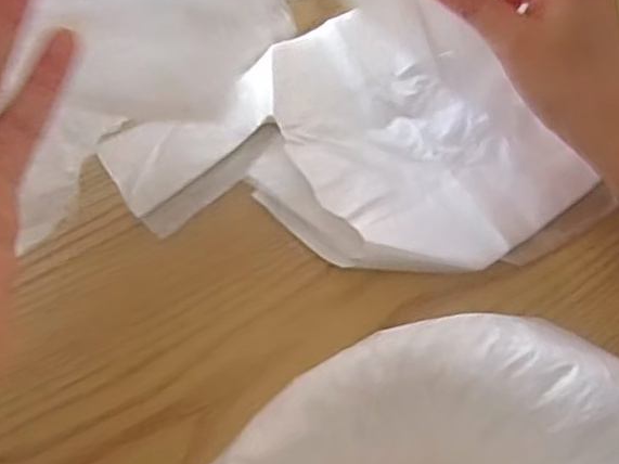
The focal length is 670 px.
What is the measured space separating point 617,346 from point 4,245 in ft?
0.843

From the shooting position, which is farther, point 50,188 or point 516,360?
point 50,188

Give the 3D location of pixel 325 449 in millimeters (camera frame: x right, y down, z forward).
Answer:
(8, 71, 239)

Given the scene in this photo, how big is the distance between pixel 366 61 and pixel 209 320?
15.9cm

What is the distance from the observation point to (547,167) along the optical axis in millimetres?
339

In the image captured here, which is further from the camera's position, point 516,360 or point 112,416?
point 112,416

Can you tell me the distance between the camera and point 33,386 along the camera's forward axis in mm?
342

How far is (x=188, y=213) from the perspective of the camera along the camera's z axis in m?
0.358

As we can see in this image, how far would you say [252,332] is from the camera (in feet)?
1.105

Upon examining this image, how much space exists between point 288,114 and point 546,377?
201 millimetres

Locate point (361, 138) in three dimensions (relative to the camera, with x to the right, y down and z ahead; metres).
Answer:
(0.029, -0.050, 0.356)

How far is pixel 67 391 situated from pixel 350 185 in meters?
0.151

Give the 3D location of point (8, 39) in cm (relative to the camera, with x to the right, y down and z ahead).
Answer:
(-9.7, -6.6, 25.0)

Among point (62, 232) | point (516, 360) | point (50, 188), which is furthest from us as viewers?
point (62, 232)

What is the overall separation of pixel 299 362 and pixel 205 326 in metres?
0.047

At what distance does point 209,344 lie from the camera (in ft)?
1.107

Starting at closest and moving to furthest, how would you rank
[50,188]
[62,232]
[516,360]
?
[516,360] → [50,188] → [62,232]

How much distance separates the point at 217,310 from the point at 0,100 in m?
0.134

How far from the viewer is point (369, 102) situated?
0.366 m

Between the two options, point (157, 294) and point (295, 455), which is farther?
point (157, 294)

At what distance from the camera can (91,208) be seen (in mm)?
362

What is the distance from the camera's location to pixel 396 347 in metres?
0.238

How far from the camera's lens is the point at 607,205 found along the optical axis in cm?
32.8
